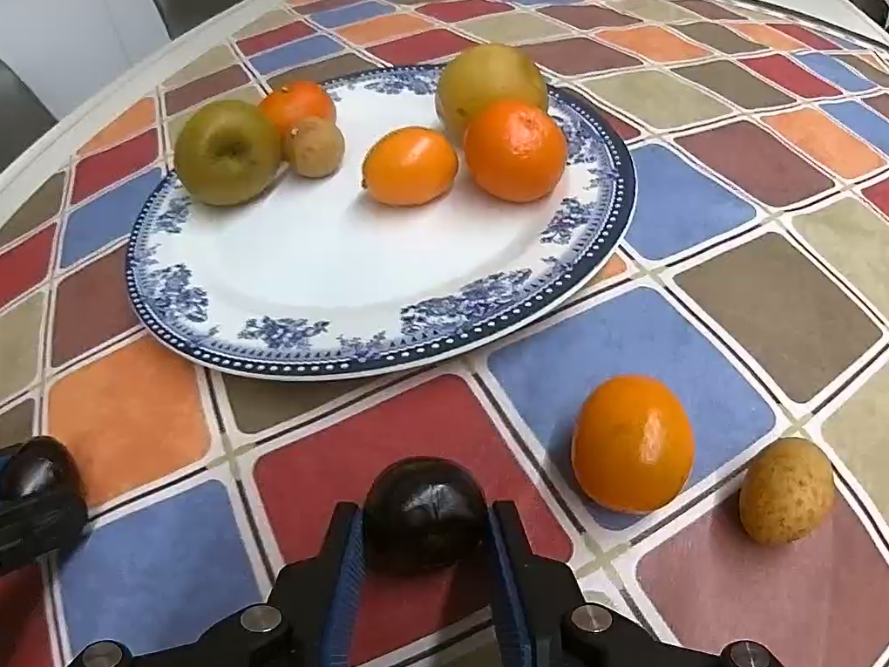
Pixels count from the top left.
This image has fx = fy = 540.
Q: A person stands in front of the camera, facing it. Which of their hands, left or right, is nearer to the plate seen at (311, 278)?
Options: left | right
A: right
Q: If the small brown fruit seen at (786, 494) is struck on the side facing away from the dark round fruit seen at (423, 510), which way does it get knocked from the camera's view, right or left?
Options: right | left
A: left
